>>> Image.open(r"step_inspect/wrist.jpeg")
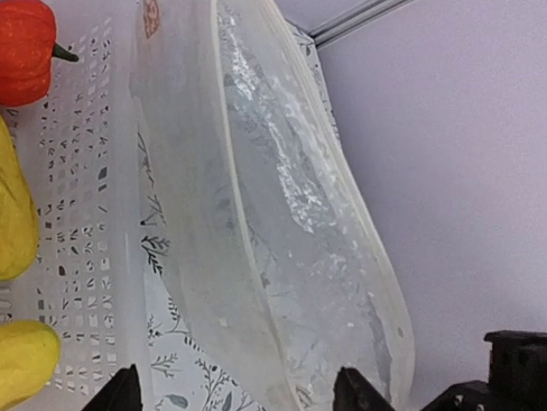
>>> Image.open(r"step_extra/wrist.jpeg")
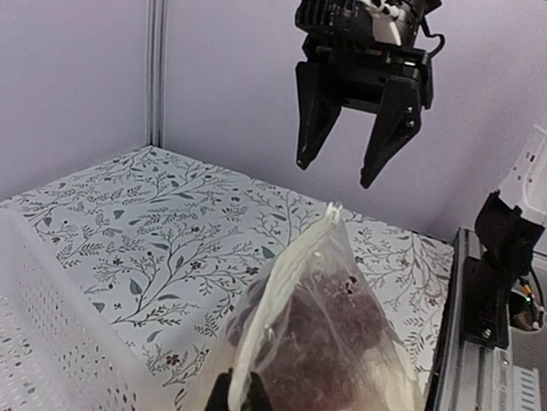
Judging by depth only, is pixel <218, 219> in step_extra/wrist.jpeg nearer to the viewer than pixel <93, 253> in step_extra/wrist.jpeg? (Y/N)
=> N.
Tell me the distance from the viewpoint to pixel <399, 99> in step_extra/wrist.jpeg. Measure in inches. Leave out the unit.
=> 9.5
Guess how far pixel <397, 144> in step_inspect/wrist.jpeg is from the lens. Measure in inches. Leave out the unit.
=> 26.3
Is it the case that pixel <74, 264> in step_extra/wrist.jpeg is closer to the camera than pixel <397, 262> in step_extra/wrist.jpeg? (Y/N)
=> Y.
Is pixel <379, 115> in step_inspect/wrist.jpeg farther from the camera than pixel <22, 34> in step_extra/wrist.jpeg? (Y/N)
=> Y.
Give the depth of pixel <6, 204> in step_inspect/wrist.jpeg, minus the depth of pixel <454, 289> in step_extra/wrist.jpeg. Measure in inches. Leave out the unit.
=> -13.0
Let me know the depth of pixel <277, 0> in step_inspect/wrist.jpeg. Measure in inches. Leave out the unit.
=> 24.6
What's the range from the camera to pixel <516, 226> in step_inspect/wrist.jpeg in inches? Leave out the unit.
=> 21.0
